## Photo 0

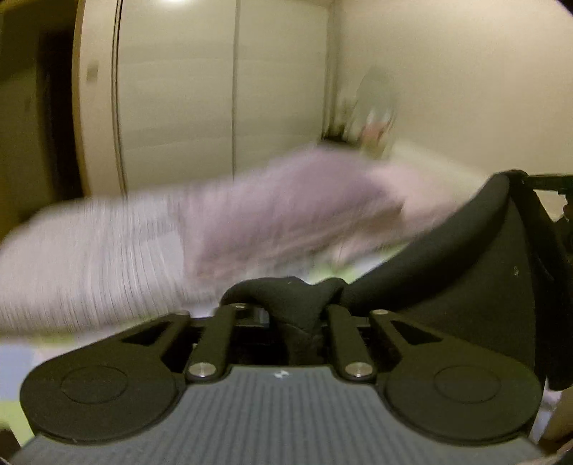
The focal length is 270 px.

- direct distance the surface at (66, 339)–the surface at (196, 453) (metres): 0.75
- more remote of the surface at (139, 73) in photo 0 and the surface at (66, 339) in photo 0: surface at (139, 73) in photo 0
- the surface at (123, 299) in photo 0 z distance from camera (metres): 0.56
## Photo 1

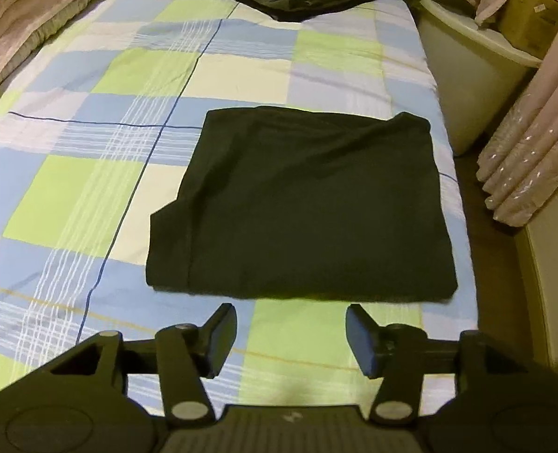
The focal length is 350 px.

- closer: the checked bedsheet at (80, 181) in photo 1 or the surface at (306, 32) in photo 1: checked bedsheet at (80, 181) in photo 1
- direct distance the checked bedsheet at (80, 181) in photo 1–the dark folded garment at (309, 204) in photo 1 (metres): 0.32
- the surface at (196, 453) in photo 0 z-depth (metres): 0.04
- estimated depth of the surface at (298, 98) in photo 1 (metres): 0.55
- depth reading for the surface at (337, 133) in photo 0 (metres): 2.11
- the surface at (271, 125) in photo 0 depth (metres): 2.14
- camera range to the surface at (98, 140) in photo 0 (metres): 1.65
